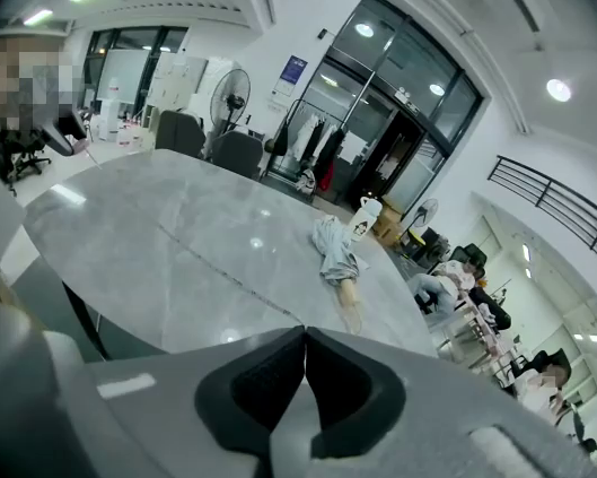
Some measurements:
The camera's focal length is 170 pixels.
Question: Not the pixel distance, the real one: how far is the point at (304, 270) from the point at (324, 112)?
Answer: About 318 centimetres.

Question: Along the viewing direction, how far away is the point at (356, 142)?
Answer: Roughly 292 centimetres from the viewpoint.

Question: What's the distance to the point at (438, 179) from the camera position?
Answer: About 302 centimetres from the camera.

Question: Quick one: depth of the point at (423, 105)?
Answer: Close to 241 centimetres.

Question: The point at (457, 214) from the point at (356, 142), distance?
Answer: About 319 centimetres apart.

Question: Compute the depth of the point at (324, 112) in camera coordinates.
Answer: The point at (324, 112) sits about 257 centimetres away.

